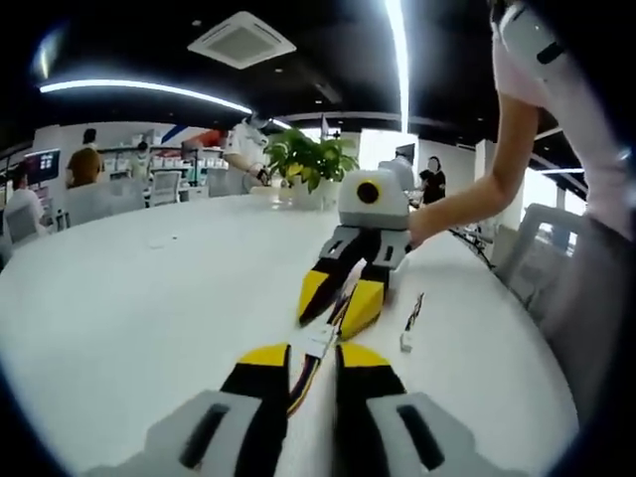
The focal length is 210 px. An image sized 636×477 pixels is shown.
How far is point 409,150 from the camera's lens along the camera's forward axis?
2.620 metres

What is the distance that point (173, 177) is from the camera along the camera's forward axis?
92.95 inches

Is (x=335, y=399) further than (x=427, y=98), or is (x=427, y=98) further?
(x=427, y=98)

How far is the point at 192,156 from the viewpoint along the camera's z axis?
3.421 metres

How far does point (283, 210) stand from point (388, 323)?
61.0 centimetres

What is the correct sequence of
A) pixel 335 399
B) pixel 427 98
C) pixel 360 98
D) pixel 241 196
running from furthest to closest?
pixel 360 98, pixel 427 98, pixel 241 196, pixel 335 399

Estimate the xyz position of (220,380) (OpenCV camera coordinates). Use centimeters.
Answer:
(-5.8, 7.9, 9.7)

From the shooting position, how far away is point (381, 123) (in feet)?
15.760

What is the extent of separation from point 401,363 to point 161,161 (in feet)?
18.794

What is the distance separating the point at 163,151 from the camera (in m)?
3.881

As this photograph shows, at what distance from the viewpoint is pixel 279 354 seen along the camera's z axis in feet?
0.300

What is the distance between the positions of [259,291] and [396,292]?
14.8 cm

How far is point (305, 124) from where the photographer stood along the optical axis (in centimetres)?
533.5

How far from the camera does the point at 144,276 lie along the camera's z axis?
0.627ft

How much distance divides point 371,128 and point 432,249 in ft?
19.139

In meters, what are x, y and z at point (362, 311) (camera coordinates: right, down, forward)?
(0.033, 0.047, 0.147)

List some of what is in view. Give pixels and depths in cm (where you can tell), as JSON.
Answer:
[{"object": "white JST connector", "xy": [320, 343], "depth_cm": 13.3}, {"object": "spare cable", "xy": [409, 318]}, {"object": "white table", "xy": [150, 297], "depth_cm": 15.7}, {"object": "potted plant", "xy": [303, 164], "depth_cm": 71.6}]

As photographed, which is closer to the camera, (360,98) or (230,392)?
(230,392)
